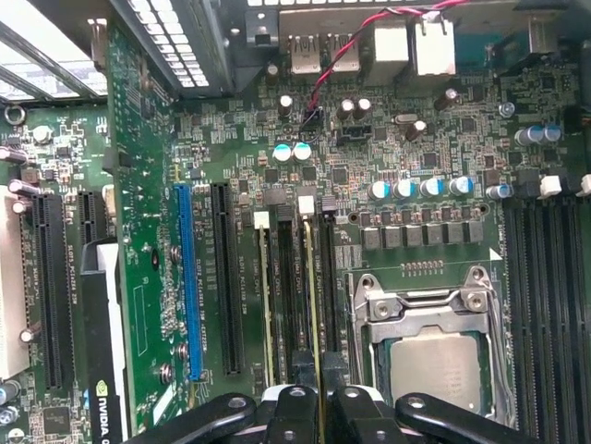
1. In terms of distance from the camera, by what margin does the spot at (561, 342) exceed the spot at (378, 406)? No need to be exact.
8 centimeters
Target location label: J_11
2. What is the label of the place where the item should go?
The item should go at J_11.
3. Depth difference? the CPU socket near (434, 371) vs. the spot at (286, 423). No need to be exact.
8 centimeters
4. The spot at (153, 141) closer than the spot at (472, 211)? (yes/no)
yes
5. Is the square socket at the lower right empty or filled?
It is filled, with a metal-topped chip held in its frame.
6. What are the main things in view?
Circuit board, expansion cards, memory sticks, slots, processor, red and black wires, gripper
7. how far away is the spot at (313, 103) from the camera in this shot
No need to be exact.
16 centimeters
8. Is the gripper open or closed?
Closed or nearly closed
